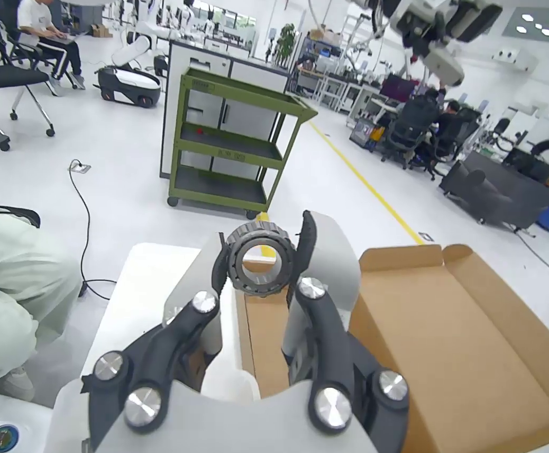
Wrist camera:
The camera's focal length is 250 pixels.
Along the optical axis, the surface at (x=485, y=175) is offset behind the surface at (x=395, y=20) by 2.48 m.
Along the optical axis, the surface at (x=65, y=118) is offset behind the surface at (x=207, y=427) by 2.00 m.
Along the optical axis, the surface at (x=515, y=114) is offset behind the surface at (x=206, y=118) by 1.51 m.
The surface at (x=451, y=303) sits 0.46 m from the camera.
